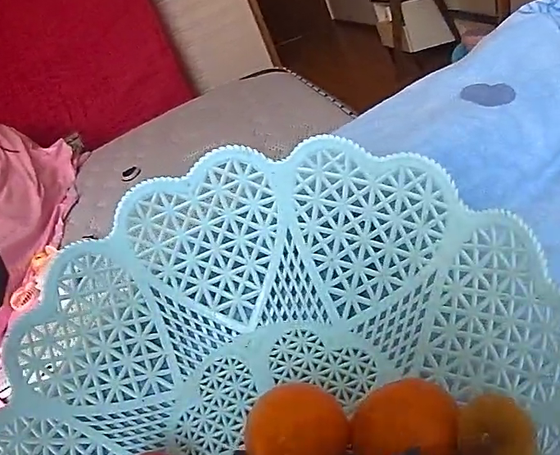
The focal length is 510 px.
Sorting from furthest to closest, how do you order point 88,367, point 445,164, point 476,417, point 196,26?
point 196,26 → point 445,164 → point 88,367 → point 476,417

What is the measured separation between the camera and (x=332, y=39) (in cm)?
440.9

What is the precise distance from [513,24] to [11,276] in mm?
1363

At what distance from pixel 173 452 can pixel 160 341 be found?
49 mm

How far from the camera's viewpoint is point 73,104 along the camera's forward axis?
3.006 metres

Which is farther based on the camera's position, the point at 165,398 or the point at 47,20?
the point at 47,20

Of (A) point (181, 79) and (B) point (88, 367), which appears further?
(A) point (181, 79)

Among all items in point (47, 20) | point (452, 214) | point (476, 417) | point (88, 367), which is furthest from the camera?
point (47, 20)

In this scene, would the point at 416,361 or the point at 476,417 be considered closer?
the point at 476,417

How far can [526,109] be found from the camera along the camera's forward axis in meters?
0.274

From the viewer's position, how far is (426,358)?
0.184 metres

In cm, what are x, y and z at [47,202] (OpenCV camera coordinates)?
(-88.7, -13.0, 179.1)

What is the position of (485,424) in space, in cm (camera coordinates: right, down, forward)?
(6.0, 5.5, 12.9)

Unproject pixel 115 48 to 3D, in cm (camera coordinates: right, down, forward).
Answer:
(-104.8, -118.2, 299.0)

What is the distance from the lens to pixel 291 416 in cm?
15.1

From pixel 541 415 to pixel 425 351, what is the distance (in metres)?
0.058

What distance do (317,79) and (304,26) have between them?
7.705ft

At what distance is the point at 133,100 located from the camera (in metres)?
3.124

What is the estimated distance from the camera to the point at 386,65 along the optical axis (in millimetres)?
3187

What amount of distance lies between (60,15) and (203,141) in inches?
73.97

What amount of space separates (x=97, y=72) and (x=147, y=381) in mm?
3199

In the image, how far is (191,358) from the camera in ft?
0.708

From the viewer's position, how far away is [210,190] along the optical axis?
0.215 metres
